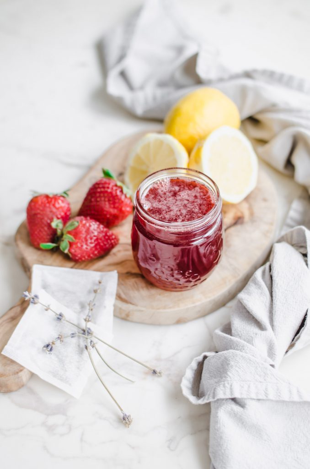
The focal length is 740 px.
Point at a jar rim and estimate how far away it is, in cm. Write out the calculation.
Pixel: (178, 174)
Endpoints: (134, 193), (220, 201)
Size in the image = sqrt((220 - 134)^2 + (201 - 193)^2) = 86 px
Actual size: about 6.7 cm
Depth = focal length * actual size / size in the image = 740 * 6.7 / 86 = 57.7 cm
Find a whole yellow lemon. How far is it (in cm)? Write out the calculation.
Pixel: (200, 115)
Endpoints: (165, 130), (234, 103)
Size in the image = sqrt((234 - 165)^2 + (130 - 103)^2) = 74 px
Actual size: about 6.8 cm
Depth = focal length * actual size / size in the image = 740 * 6.8 / 74 = 68.0 cm
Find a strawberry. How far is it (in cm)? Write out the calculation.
Pixel: (83, 239)
Endpoints: (40, 245), (117, 241)
Size in the image = sqrt((117 - 40)^2 + (245 - 241)^2) = 77 px
Actual size: about 6.3 cm
Depth = focal length * actual size / size in the image = 740 * 6.3 / 77 = 60.5 cm
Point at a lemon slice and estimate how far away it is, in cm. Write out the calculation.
Pixel: (227, 162)
Endpoints: (210, 134), (247, 195)
Size in the image = sqrt((247 - 210)^2 + (195 - 134)^2) = 71 px
Actual size: about 6.2 cm
Depth = focal length * actual size / size in the image = 740 * 6.2 / 71 = 64.6 cm
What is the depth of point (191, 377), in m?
0.548
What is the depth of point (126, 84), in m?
0.808
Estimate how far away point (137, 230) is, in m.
0.573
